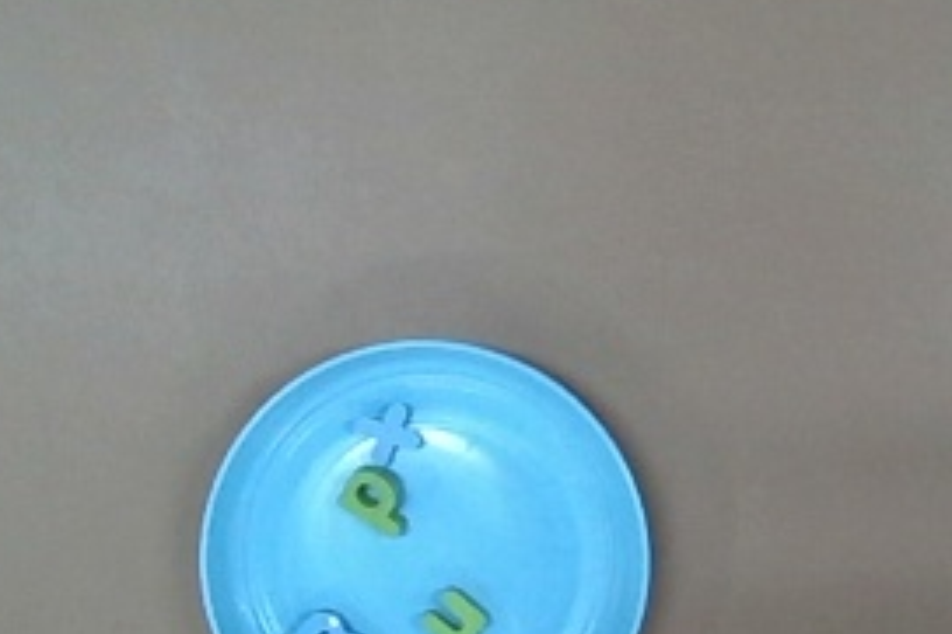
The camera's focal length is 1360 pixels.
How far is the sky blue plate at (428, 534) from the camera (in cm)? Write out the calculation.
True size: about 19.9 cm
Edge pixels: (201, 560), (649, 560)
Size in the image = 649 - 201 = 448 px
Depth = focal length * true size / size in the image = 1360 * 19.9 / 448 = 60.4 cm
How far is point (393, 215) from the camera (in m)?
0.617
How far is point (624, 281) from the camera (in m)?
0.623
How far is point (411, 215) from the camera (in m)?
0.617
